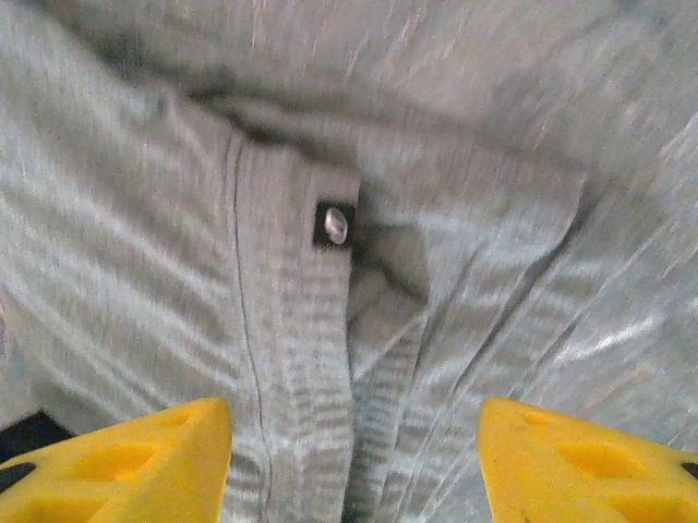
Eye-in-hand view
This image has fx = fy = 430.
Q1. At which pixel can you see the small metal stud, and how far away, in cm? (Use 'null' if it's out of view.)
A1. x=336, y=224, 14.7 cm

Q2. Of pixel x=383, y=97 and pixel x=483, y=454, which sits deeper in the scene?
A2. pixel x=383, y=97

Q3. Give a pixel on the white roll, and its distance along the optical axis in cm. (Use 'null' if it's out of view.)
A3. null

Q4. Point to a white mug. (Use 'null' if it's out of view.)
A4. null

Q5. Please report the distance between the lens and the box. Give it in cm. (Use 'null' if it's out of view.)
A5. null

